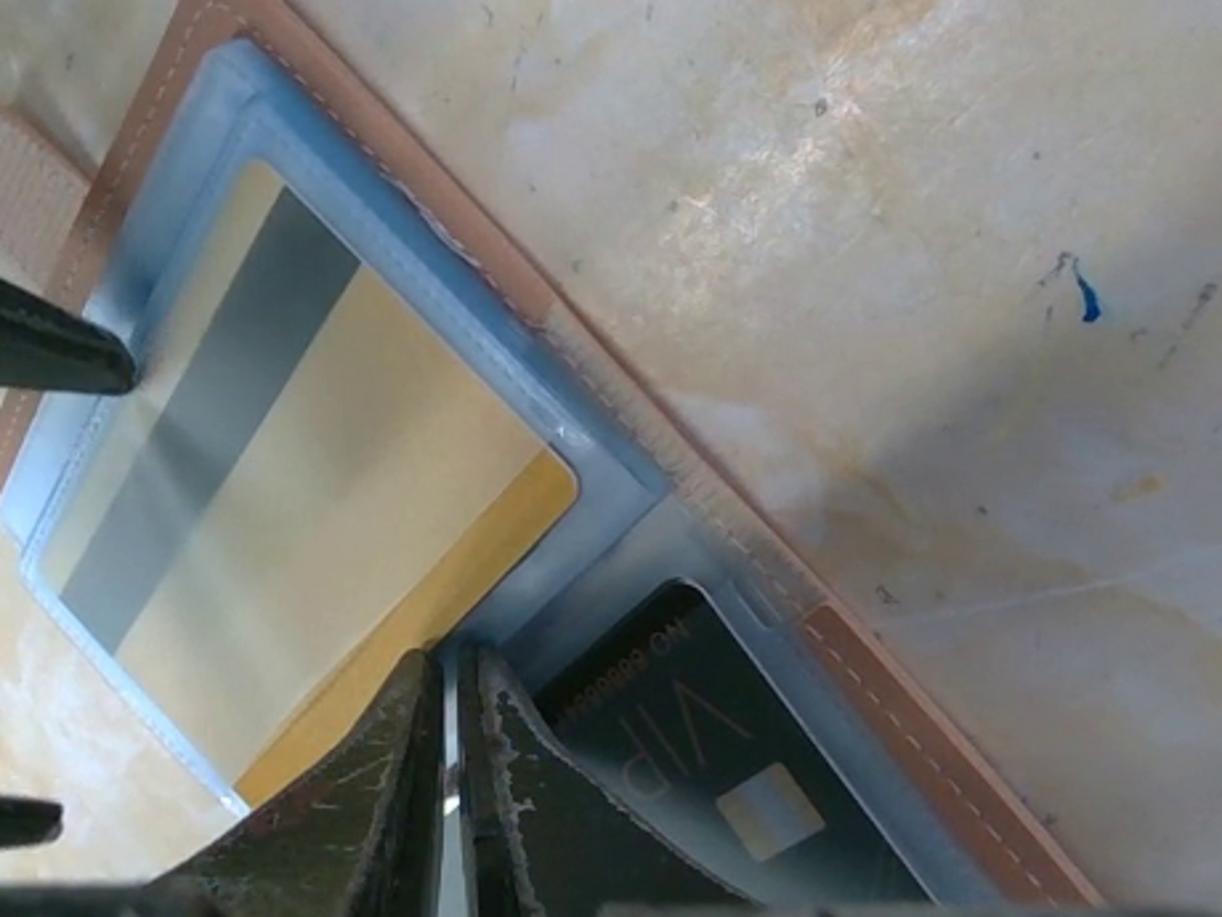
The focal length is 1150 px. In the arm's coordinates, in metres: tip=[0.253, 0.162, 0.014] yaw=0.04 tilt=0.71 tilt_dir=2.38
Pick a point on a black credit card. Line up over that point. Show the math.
Black credit card: at (668, 713)
Going straight down, the gripper lands at: (473, 653)
Error right in the image ~ 0.030 m
Error up in the image ~ 0.005 m (measured parallel to the ground, though from here the point appears below the landing spot)
Image right, in the arm's axes = (cos(yaw), sin(yaw)) = (cos(0.04), sin(0.04)) = (0.999, 0.040)
Image up, in the arm's axes = (-sin(yaw), cos(yaw)) = (-0.040, 0.999)
Move = error right * image right + error up * image up = 0.030 * (0.999, 0.040) + 0.005 * (-0.040, 0.999) = (0.030, 0.006) m
Goal = tip + move = (0.253, 0.162) + (0.030, 0.006) = (0.283, 0.168) m
Distance to move = sqrt(0.030**2 + 0.006**2) = 0.031 m
Lined up before the move (within 0.02 m)? 0.031 >= 0.02, so no
